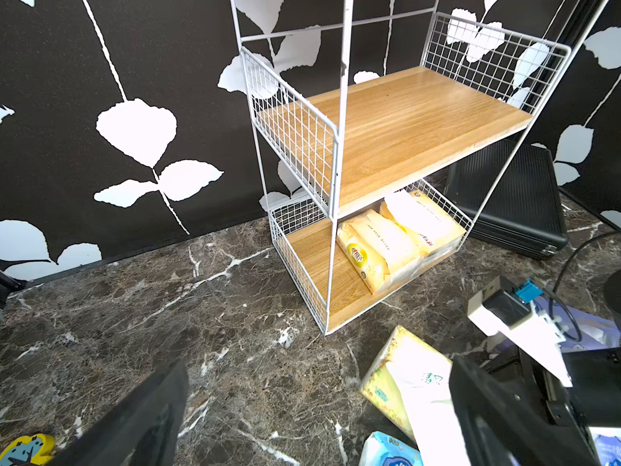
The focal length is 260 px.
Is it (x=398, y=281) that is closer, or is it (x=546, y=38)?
(x=398, y=281)

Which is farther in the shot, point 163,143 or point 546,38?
point 546,38

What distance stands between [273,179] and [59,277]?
0.424 m

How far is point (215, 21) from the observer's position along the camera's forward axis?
0.339 metres

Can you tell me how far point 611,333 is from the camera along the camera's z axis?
33.2 cm

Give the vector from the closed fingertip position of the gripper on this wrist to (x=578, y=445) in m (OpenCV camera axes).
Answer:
(0.210, 0.111, 0.106)

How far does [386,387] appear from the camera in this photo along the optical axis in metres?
0.306

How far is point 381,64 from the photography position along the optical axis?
0.463 metres

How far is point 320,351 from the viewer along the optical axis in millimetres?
388

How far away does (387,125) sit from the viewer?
0.304m

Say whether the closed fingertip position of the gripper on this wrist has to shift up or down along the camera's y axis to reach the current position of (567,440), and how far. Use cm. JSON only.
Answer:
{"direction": "down", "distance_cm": 11.0}

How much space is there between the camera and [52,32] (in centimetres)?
29.7

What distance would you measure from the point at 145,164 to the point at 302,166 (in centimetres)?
31.6

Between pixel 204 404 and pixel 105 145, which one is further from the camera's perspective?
pixel 105 145

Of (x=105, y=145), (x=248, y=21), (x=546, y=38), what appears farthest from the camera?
(x=546, y=38)

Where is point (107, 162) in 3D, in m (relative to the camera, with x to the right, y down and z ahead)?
(-0.306, -0.100, 0.409)

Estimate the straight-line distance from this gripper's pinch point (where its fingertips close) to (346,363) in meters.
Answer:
0.311

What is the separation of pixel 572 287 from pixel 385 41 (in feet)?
1.709

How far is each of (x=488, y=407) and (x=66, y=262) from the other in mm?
647

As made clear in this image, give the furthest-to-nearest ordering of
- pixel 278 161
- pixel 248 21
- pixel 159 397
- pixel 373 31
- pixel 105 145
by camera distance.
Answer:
pixel 278 161, pixel 373 31, pixel 105 145, pixel 248 21, pixel 159 397

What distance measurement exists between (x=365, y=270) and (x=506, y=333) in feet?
0.697

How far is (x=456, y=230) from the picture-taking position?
0.440 meters

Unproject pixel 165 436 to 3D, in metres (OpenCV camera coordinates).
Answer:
(-0.046, 0.061, 0.087)

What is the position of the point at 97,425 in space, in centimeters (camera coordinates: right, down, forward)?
(-5.4, 4.6, 7.1)

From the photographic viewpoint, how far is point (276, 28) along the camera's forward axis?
368mm

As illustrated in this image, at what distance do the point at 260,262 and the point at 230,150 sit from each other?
19.4 centimetres

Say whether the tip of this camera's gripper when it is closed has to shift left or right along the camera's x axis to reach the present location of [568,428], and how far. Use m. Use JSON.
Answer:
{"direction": "right", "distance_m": 0.207}
